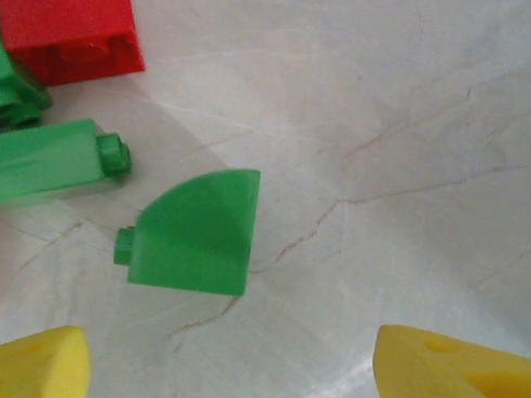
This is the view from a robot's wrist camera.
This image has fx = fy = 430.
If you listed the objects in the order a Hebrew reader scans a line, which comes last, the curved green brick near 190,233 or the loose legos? the loose legos
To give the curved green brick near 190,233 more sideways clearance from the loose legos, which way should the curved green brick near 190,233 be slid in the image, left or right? right
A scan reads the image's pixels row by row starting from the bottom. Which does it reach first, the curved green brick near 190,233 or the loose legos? the curved green brick
